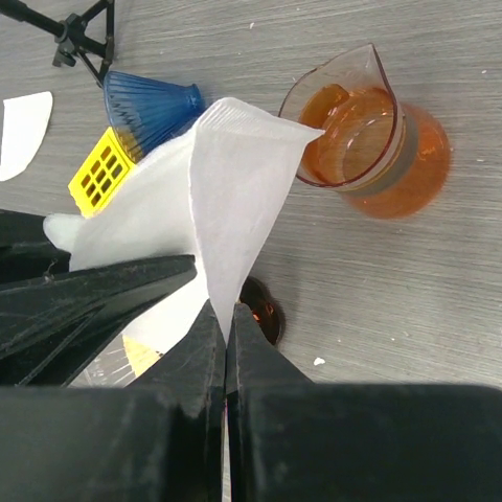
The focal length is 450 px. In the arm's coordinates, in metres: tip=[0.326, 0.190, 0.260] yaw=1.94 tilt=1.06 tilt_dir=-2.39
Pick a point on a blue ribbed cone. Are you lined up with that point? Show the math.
Blue ribbed cone: at (155, 107)
Spot straight below the gripper: (405, 296)
Gap right in the image: about -0.216 m
Gap up in the image: about 0.181 m
Image right, in the arm's axes = (cos(yaw), sin(yaw)) = (cos(1.94), sin(1.94)) = (-0.361, 0.933)
Image up, in the arm's axes = (-sin(yaw), cos(yaw)) = (-0.933, -0.361)
Move = gap right * image right + gap up * image up = -0.216 * (-0.361, 0.933) + 0.181 * (-0.933, -0.361) = (-0.091, -0.267) m
New position = tip + move = (0.326, 0.190) + (-0.091, -0.267) = (0.235, -0.077) m
Distance to move = sqrt((-0.091)^2 + (-0.267)^2) = 0.282 m
Lined up (within 0.02 m)? 0.282 >= 0.02, so no
